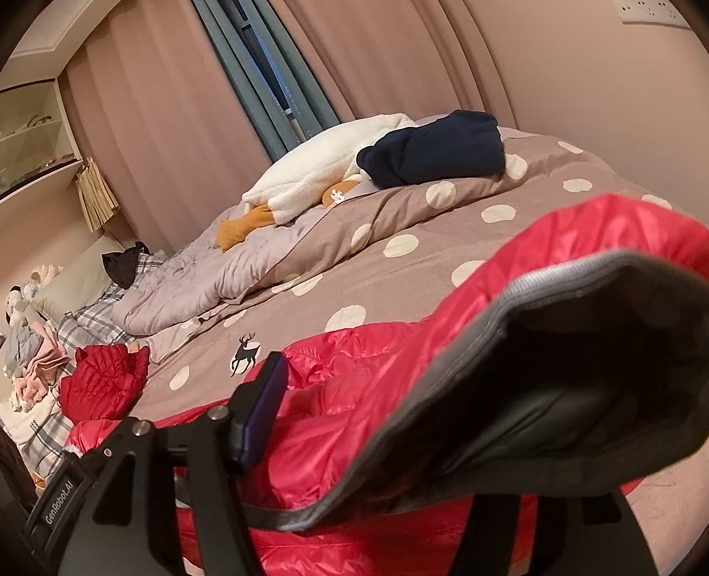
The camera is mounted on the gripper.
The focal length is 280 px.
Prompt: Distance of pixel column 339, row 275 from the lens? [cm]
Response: about 49 cm

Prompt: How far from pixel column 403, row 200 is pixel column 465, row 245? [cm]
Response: about 17 cm

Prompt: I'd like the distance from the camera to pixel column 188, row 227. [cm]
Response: about 130 cm

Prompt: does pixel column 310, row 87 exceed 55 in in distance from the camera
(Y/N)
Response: N

